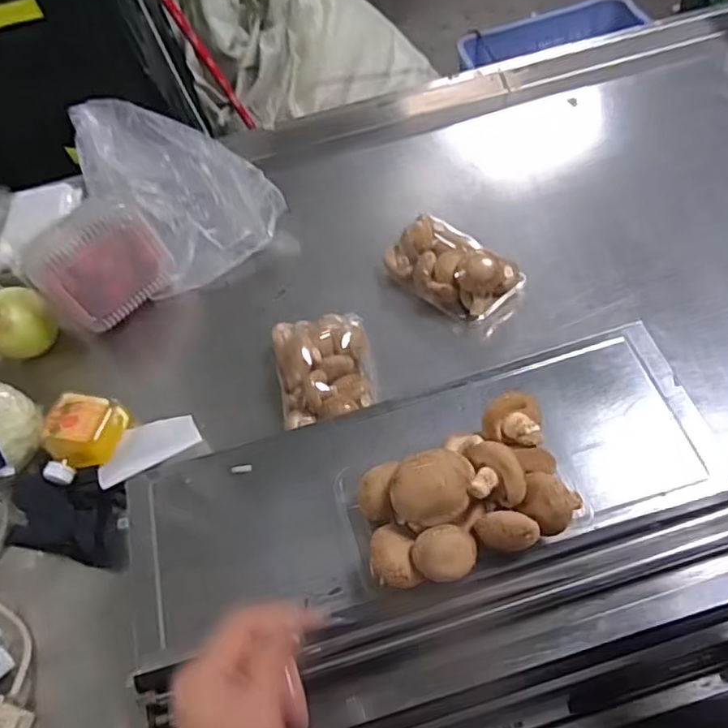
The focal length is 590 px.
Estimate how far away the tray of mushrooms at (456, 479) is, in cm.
44.5
